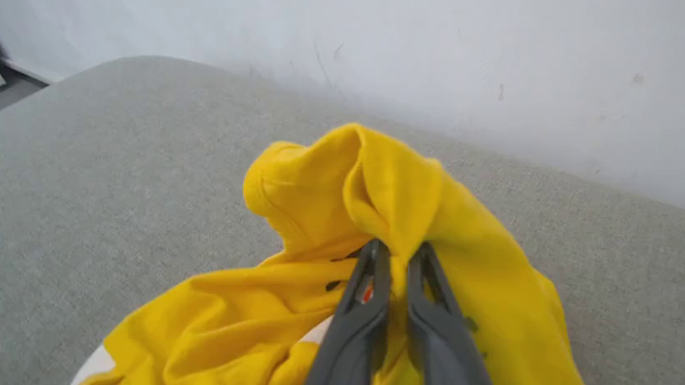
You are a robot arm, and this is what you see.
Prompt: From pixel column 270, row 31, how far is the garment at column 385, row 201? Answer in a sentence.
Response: The segment joining pixel column 270, row 31 and the garment at column 385, row 201 has a length of 576 millimeters.

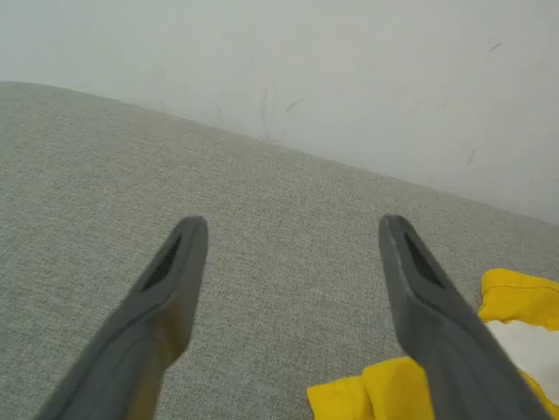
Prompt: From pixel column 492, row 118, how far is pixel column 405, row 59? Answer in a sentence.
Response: The segment joining pixel column 492, row 118 and pixel column 405, row 59 has a length of 124 millimeters.

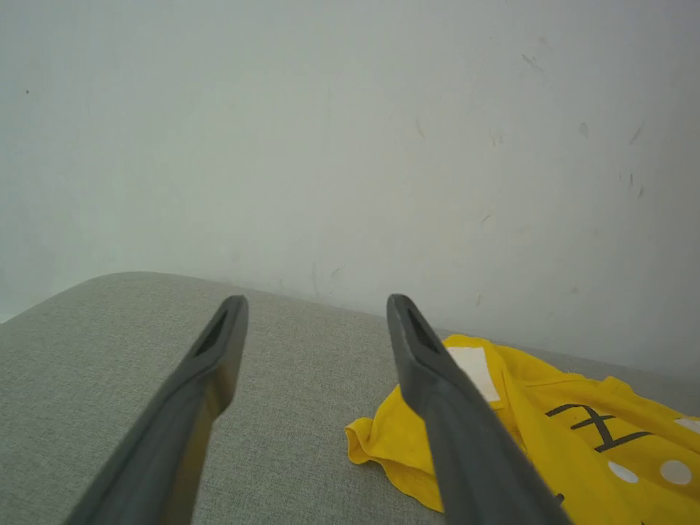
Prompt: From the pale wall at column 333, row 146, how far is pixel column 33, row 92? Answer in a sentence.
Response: The segment joining the pale wall at column 333, row 146 and pixel column 33, row 92 has a length of 520 millimeters.

